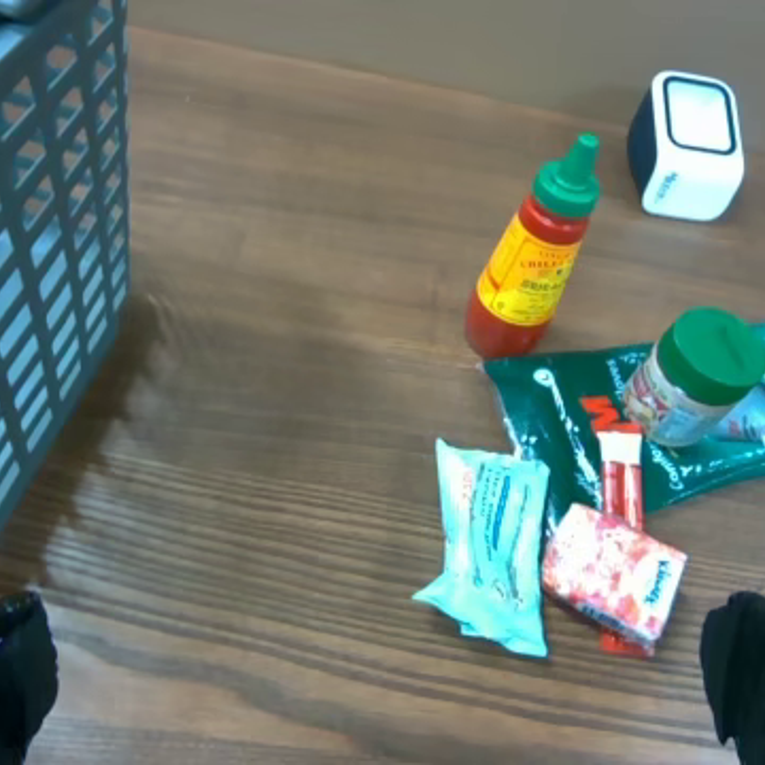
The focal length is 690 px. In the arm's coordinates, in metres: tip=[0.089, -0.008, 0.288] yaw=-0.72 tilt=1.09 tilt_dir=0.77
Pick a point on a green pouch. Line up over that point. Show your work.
Green pouch: pixel (559, 389)
Where the gripper would land: below the image
Gap right in the image ≈ 0.174 m
Gap up in the image ≈ 0.264 m
Image right, in the arm's axes = (cos(yaw), sin(yaw)) = (cos(-0.72), sin(-0.72)) = (0.752, -0.659)
Image up, in the arm's axes = (-sin(yaw), cos(yaw)) = (0.659, 0.752)
Move = gap right × image right + gap up × image up = 0.174 × (0.752, -0.659) + 0.264 × (0.659, 0.752) = (0.305, 0.084) m
Target = tip + move = (0.089, -0.008) + (0.305, 0.084) = (0.394, 0.076) m
Distance to move = √(0.305² + 0.084²) = 0.316 m
Already lined up (within 0.02 m)? 0.316 ≥ 0.02, so no
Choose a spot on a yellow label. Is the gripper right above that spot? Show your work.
Yellow label: pixel (525, 275)
Where the gripper would land: below the image
Gap right in the image ≈ 0.127 m
Gap up in the image ≈ 0.302 m
Image right, in the arm's axes = (cos(yaw), sin(yaw)) = (cos(-0.72), sin(-0.72)) = (0.752, -0.659)
Image up, in the arm's axes = (-sin(yaw), cos(yaw)) = (0.659, 0.752)
Move = gap right × image right + gap up × image up = 0.127 × (0.752, -0.659) + 0.302 × (0.659, 0.752) = (0.295, 0.143) m
Target = tip + move = (0.089, -0.008) + (0.295, 0.143) = (0.384, 0.135) m
Distance to move = √(0.295² + 0.143²) = 0.328 m
Lined up (within 0.02 m)? 0.328 ≥ 0.02, so no
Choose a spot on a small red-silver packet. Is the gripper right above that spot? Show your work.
Small red-silver packet: pixel (610, 570)
Where the gripper would land: below the image
Gap right in the image ≈ 0.177 m
Gap up in the image ≈ 0.120 m
Image right, in the arm's axes = (cos(yaw), sin(yaw)) = (cos(-0.72), sin(-0.72)) = (0.752, -0.659)
Image up, in the arm's axes = (-sin(yaw), cos(yaw)) = (0.659, 0.752)
Move = gap right × image right + gap up × image up = 0.177 × (0.752, -0.659) + 0.120 × (0.659, 0.752) = (0.212, -0.026) m
Target = tip + move = (0.089, -0.008) + (0.212, -0.026) = (0.301, -0.034) m
Distance to move = √(0.212² + (-0.026)²) = 0.214 m
Lined up (within 0.02 m)? 0.214 ≥ 0.02, so no
